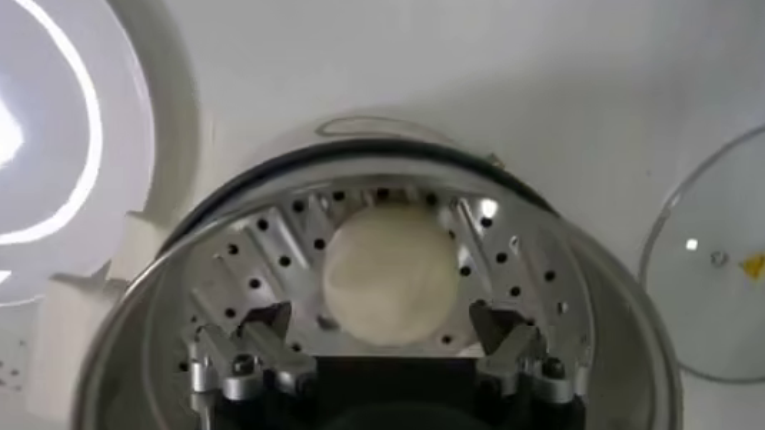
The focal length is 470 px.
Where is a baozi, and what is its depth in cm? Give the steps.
Pixel: (391, 272)
Endpoints: (391, 206), (391, 345)
Apparent size = 345 - 206 = 139 px
True size ≈ 7.3 cm
Distance = focal length · true size / apparent size = 470 · 7.3 / 139 = 24.7 cm
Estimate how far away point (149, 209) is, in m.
0.404
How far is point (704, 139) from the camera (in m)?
0.423
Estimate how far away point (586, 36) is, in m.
0.388
